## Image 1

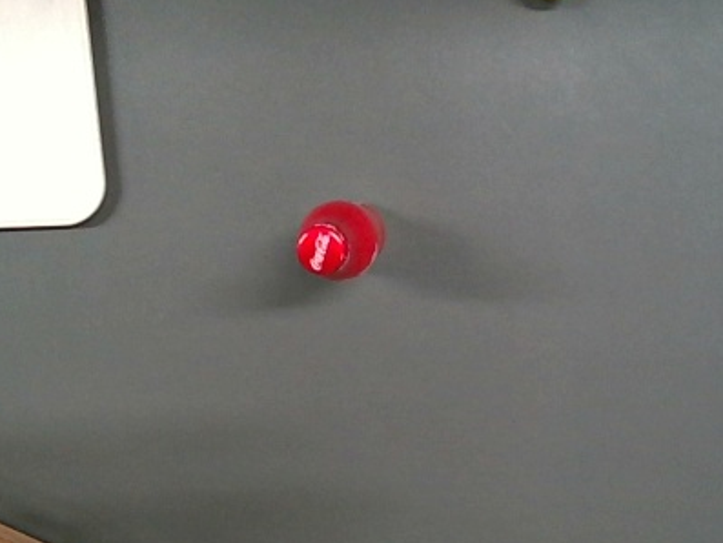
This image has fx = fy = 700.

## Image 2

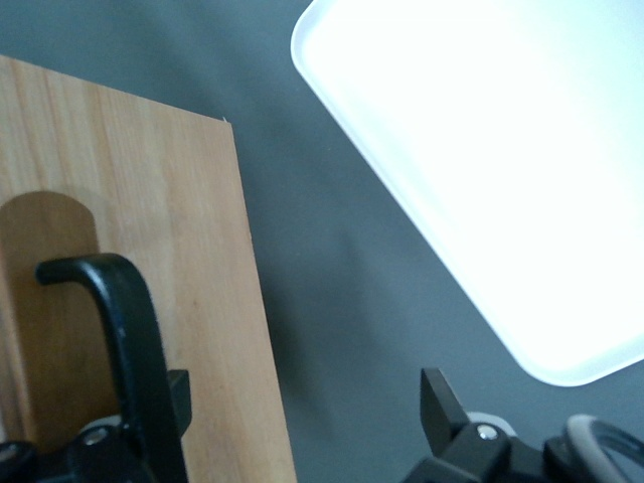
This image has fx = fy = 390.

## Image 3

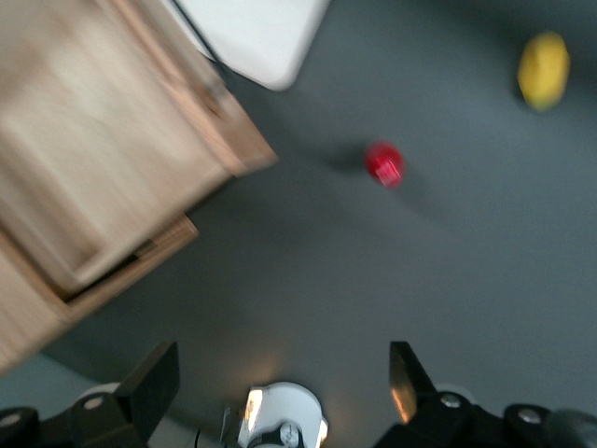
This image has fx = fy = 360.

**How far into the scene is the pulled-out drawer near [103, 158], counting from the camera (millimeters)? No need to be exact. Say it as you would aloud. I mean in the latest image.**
Four hundred eight millimetres.

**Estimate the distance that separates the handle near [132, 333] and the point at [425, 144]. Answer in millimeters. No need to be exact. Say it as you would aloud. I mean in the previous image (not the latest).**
Two hundred seventy-seven millimetres.

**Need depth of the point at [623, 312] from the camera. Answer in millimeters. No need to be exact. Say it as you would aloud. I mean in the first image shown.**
Five hundred sixty-seven millimetres.

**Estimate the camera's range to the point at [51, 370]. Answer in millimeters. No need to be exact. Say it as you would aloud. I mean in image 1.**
Six hundred nine millimetres.

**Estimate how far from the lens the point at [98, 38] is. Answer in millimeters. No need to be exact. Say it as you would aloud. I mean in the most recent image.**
Three hundred seventy-eight millimetres.

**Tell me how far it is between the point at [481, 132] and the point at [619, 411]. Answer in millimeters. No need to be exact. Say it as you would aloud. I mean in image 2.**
Two hundred thirty-three millimetres.

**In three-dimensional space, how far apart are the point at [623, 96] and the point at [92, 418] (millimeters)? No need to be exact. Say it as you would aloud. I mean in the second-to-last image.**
Three hundred fifty-one millimetres.

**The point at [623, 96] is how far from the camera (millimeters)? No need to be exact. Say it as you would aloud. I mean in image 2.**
Two hundred sixty-three millimetres.

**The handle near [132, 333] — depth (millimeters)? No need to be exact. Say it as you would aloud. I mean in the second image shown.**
One hundred five millimetres.

